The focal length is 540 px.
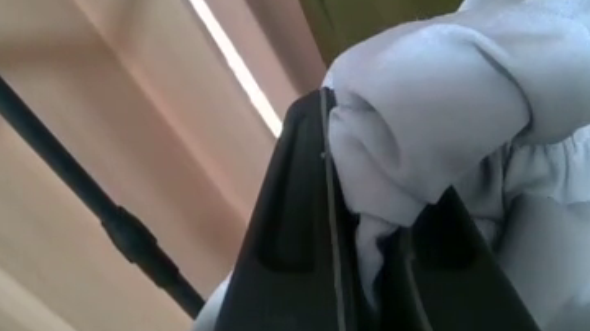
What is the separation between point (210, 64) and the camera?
0.593 metres

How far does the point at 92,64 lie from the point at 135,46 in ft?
0.170

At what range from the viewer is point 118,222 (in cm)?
48.7

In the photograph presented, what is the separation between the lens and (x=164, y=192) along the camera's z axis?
72.0cm

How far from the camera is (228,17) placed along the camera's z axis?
0.540 meters

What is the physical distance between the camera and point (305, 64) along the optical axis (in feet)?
1.989

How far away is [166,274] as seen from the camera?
1.739ft

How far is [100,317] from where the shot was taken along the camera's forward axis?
2.616 feet

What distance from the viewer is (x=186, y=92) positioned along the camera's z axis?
63.9cm

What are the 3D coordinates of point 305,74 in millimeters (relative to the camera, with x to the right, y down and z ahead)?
(12, -107, 611)

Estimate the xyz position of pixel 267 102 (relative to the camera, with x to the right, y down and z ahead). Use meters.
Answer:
(-0.033, -0.076, 0.622)

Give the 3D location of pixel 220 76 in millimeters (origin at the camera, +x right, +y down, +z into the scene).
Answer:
(-86, -104, 603)

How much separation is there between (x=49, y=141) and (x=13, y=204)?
277 millimetres

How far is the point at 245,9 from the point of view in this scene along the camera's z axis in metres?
0.527
